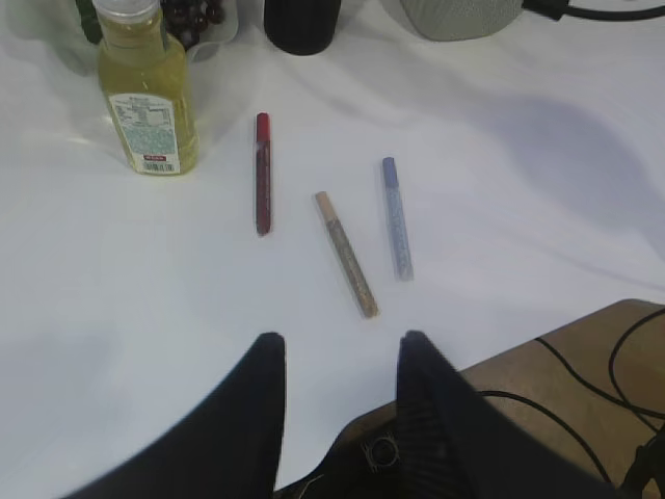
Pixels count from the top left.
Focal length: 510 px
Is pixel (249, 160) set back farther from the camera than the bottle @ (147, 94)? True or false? true
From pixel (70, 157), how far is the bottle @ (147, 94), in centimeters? about 15.5 cm
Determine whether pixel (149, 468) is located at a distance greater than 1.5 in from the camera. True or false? true
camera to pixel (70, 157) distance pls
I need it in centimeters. about 47.5 cm
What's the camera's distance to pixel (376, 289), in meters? about 0.480 m
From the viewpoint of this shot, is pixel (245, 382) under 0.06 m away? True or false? false
